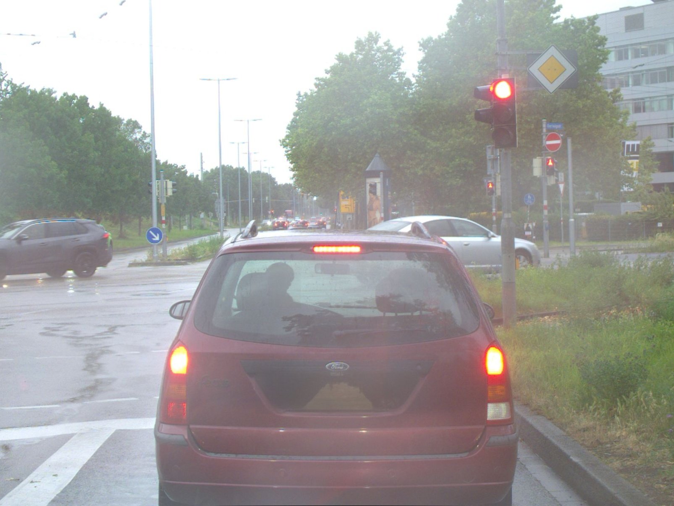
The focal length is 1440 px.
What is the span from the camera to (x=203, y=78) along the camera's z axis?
20.2ft

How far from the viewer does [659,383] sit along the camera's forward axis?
31.7ft

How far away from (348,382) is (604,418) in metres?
4.19

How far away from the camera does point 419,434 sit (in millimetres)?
6076

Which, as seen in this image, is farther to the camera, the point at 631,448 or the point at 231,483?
the point at 631,448

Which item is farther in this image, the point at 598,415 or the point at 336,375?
the point at 598,415

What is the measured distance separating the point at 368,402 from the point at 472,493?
0.59 metres

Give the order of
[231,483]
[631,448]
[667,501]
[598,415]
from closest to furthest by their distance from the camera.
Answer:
[231,483], [667,501], [631,448], [598,415]

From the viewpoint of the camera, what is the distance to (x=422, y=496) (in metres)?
6.00

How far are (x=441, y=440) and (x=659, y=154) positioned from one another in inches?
80.3

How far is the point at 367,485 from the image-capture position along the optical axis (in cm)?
602

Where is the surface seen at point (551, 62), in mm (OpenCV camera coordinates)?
(2473, -2180, 16638)

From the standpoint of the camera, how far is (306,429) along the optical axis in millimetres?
6065

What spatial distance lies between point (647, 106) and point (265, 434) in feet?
8.57

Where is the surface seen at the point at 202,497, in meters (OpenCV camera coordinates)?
(-0.56, 1.02, 6.06)

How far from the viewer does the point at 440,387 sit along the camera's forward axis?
6.10 metres

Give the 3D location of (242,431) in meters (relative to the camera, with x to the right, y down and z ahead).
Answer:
(-0.40, 0.75, 6.13)

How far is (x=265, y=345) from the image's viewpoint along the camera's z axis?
6081 millimetres

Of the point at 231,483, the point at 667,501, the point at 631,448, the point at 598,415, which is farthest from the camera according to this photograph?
the point at 598,415

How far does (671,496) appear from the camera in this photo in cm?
747

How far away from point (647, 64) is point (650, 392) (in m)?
3.07

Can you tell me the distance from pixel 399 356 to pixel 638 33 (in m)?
2.21

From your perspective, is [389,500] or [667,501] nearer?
[389,500]
